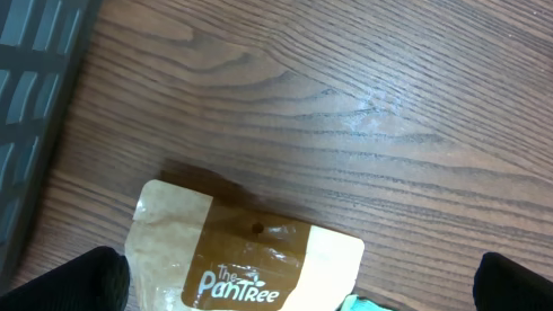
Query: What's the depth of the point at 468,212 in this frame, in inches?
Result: 10 inches
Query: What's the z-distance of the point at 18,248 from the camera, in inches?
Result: 10 inches
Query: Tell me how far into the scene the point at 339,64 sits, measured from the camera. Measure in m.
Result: 0.25 meters
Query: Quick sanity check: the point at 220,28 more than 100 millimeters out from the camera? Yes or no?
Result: yes
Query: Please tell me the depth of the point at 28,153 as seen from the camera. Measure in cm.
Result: 20 centimeters
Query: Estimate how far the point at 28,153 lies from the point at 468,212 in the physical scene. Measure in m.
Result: 0.28 meters
